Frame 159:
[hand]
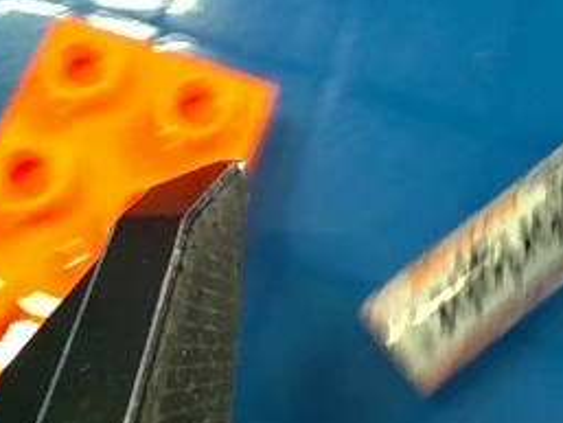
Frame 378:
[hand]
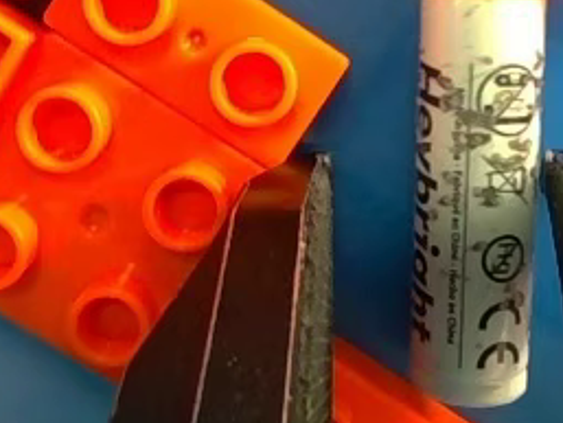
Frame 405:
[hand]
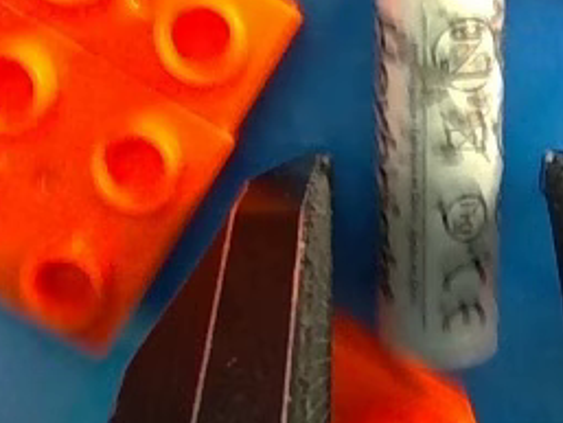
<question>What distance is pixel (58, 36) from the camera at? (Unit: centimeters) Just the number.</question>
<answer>9.2</answer>
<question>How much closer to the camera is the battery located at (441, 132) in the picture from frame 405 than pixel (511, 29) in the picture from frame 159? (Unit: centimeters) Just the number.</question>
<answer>3.2</answer>
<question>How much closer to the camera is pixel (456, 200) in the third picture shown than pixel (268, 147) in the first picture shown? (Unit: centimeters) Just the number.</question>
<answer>2.6</answer>
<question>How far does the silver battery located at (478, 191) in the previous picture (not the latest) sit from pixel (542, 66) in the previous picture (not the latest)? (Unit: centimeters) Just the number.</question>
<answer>1.6</answer>
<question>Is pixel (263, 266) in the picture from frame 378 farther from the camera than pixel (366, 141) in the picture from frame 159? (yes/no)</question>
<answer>no</answer>
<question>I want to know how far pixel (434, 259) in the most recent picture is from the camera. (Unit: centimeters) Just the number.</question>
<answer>9.7</answer>
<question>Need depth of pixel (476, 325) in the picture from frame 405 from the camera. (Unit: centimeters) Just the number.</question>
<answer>9.9</answer>
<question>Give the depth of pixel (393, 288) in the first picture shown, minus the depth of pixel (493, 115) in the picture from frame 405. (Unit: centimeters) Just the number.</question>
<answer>2.2</answer>
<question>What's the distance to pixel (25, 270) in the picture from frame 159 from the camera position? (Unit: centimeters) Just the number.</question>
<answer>10.6</answer>
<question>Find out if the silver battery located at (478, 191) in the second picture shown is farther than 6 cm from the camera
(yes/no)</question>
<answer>yes</answer>
